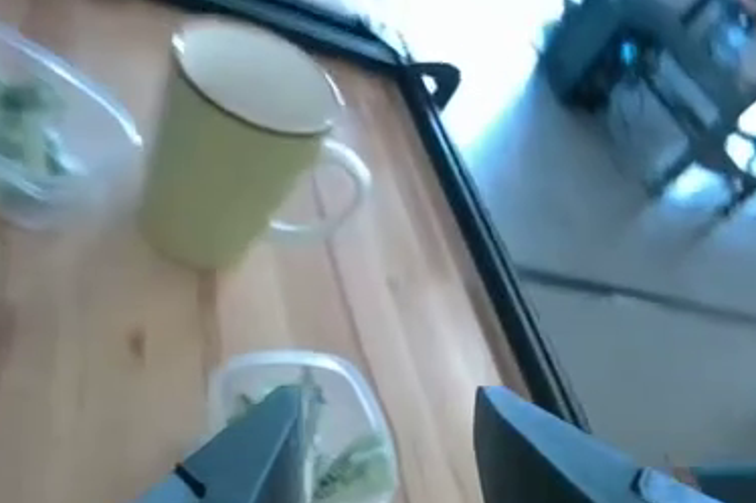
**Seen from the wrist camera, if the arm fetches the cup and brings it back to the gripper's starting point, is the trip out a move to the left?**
Yes

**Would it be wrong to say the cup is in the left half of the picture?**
No

